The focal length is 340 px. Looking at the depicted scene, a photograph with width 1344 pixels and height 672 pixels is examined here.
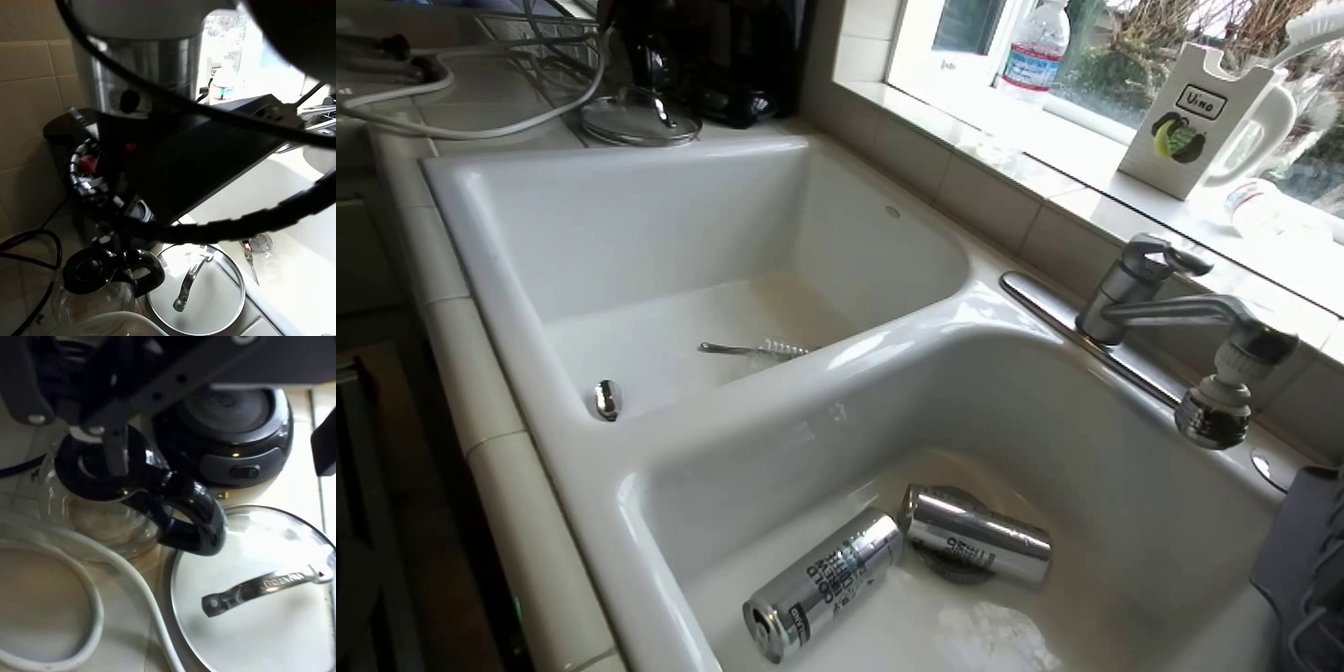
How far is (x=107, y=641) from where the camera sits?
10.90 inches

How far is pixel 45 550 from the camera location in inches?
11.62

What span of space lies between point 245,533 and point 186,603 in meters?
0.09

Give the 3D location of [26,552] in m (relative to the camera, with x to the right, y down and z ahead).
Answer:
(-0.126, 0.043, 0.299)

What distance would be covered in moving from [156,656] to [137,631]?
0.03 metres

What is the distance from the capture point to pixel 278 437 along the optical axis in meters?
0.30

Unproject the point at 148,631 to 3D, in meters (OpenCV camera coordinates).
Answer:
(-0.016, 0.106, 0.283)

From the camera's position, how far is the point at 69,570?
298 millimetres

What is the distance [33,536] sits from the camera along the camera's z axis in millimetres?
301

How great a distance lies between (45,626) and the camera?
27.7 cm

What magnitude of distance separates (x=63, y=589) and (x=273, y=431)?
22.3cm

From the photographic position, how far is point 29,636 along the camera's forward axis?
27.3 centimetres

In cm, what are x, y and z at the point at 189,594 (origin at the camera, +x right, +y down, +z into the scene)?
(1.7, 7.8, 29.5)

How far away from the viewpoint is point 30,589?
0.942ft

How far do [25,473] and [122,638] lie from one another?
0.18 m

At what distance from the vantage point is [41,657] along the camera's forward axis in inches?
10.53

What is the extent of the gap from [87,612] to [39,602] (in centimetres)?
4.1

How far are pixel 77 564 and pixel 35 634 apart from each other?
0.07 metres
